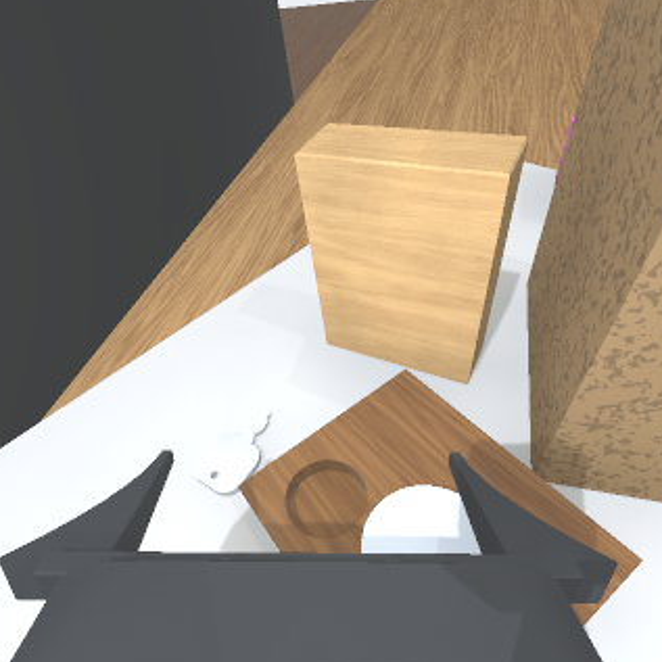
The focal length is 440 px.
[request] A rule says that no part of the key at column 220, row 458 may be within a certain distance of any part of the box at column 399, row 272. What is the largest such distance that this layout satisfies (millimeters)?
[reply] 55
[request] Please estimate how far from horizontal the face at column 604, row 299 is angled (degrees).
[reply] 90
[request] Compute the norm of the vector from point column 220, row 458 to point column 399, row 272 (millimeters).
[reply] 117
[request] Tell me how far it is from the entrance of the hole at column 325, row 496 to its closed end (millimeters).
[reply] 9
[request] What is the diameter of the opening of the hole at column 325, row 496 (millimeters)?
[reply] 32
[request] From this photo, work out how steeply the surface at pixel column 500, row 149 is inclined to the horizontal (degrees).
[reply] 0
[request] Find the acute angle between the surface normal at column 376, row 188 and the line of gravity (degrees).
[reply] 90
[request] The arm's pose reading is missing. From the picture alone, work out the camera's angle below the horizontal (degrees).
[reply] 44
